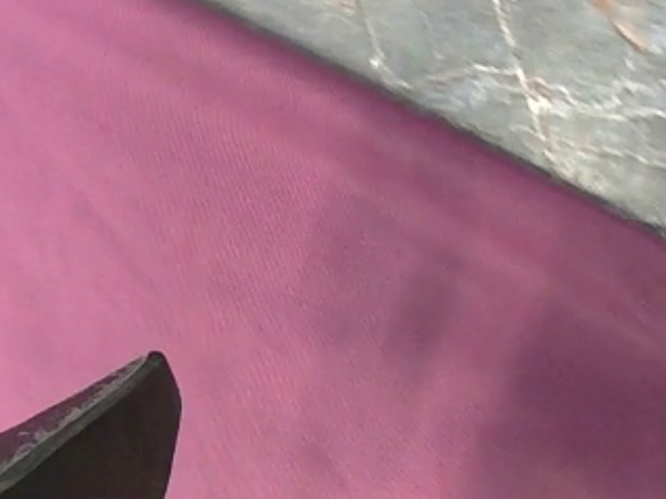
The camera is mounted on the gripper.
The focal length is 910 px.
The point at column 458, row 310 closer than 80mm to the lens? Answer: nope
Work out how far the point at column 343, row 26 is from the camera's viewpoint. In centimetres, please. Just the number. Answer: 18.8
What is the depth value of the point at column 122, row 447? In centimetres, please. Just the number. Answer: 12.7
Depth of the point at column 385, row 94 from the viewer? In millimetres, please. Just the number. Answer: 183
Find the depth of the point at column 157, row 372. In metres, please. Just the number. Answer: 0.143
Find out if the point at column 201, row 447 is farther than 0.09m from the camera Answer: yep
